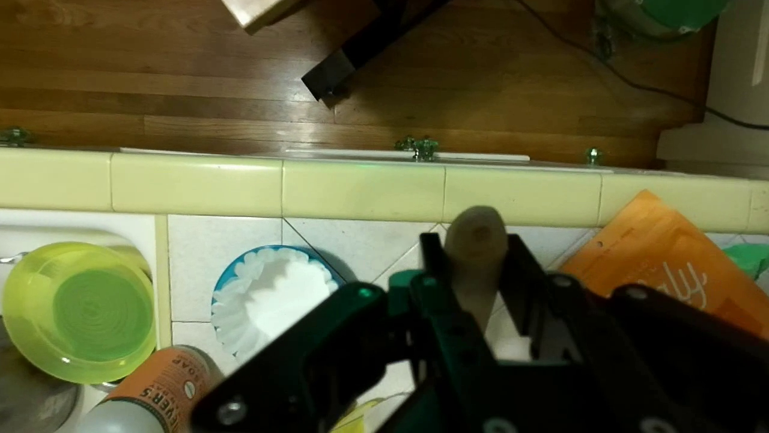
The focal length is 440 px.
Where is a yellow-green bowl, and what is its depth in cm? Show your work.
Position in the image: (79, 317)
Edge pixels: (79, 242), (79, 382)
Span in the image = 382 - 242 = 140 px
Physical span ≈ 17.9 cm
Distance = focal length * physical span / span in the image = 440 * 17.9 / 140 = 56.3 cm
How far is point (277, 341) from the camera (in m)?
0.101
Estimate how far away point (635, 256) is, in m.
0.420
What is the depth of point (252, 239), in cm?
42.7
